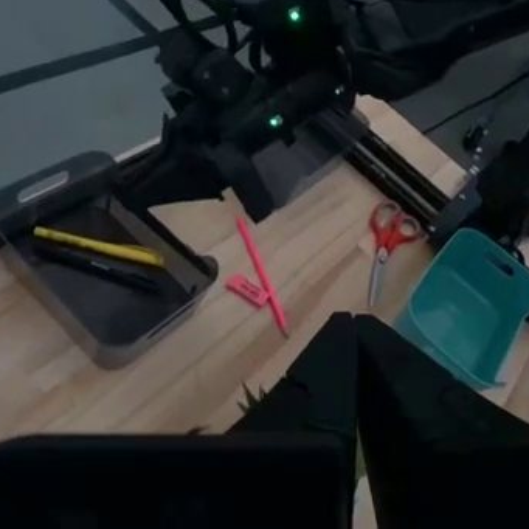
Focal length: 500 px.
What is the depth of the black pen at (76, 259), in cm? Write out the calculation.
Real size ≈ 13.4 cm
Edges: (33, 245), (157, 286)
Apparent size = √((157 − 33)² + (286 − 245)²) = 131 px
Distance from the camera = focal length × real size ÷ apparent size = 500 × 13.4 ÷ 131 = 51.1 cm
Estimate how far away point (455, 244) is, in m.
0.703
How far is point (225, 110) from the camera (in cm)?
37.6
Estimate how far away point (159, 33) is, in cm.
208.0
